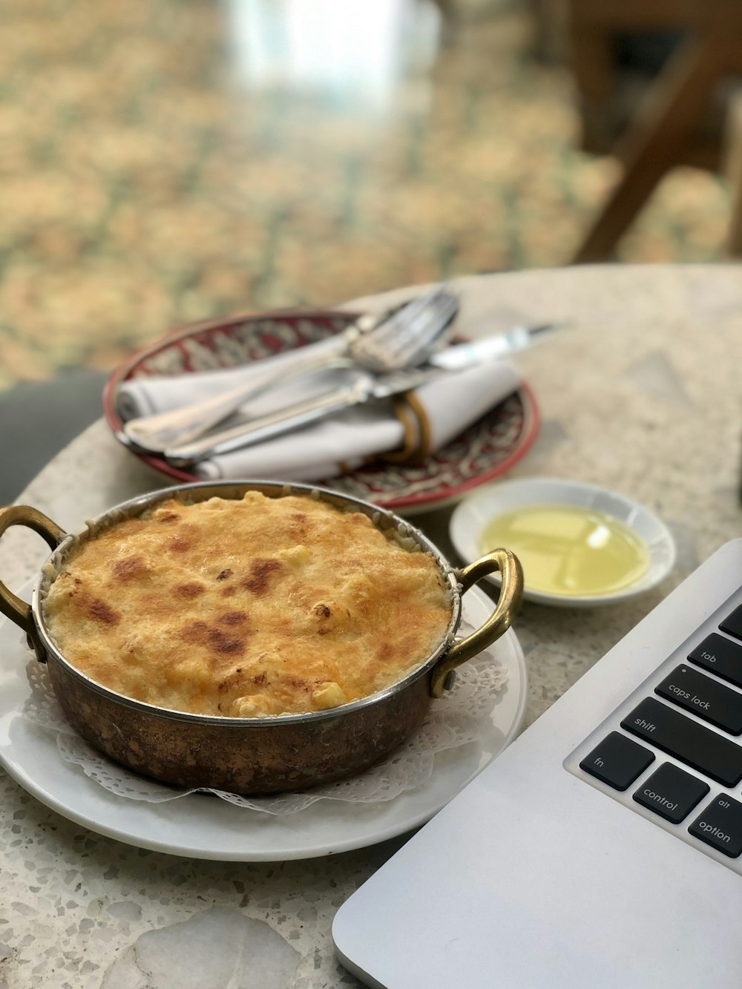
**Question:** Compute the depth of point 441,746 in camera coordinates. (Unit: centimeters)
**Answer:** 55.2 centimeters

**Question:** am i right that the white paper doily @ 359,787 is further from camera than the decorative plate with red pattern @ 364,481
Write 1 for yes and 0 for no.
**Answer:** 0

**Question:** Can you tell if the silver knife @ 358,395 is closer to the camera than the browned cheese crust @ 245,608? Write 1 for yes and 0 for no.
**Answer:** 0

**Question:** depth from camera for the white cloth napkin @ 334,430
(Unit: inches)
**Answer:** 28.8 inches

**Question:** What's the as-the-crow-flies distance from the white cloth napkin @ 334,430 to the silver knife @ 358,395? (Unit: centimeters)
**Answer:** 2.7 centimeters

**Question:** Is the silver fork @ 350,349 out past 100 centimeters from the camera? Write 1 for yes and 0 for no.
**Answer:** 0

